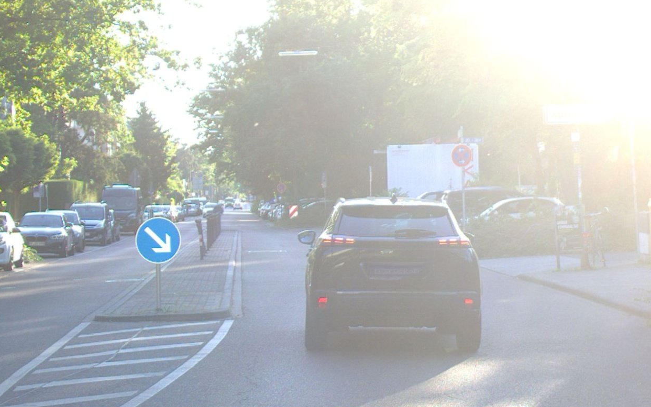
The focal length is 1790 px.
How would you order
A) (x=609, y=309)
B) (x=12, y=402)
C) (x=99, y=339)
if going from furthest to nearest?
(x=609, y=309), (x=99, y=339), (x=12, y=402)

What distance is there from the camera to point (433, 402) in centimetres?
1353

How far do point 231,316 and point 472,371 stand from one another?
24.0ft

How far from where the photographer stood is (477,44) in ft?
201

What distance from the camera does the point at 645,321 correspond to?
2251cm

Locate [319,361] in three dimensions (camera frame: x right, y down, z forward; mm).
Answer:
(-58, 1469, 16770)

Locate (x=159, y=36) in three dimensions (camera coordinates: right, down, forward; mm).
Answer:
(-3585, -3585, 38918)

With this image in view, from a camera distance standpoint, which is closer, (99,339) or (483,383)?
(483,383)

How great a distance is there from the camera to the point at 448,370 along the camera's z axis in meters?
16.1

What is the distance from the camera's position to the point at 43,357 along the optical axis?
17542 mm

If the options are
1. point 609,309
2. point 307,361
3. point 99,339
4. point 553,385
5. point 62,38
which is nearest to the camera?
point 553,385

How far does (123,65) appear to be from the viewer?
4155 cm

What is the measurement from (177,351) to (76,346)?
4.78 ft

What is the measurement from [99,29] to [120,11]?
53.4 inches

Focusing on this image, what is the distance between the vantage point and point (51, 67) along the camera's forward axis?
37.2m

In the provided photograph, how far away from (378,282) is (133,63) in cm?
2537

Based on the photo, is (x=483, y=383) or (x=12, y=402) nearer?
(x=12, y=402)

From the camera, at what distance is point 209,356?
17241mm

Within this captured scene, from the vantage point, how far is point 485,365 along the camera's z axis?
16623mm

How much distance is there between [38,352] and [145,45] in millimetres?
20911

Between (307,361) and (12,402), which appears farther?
(307,361)

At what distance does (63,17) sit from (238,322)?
1880 cm

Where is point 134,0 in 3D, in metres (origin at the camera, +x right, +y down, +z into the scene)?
(-4.13, -4.34, 38.94)
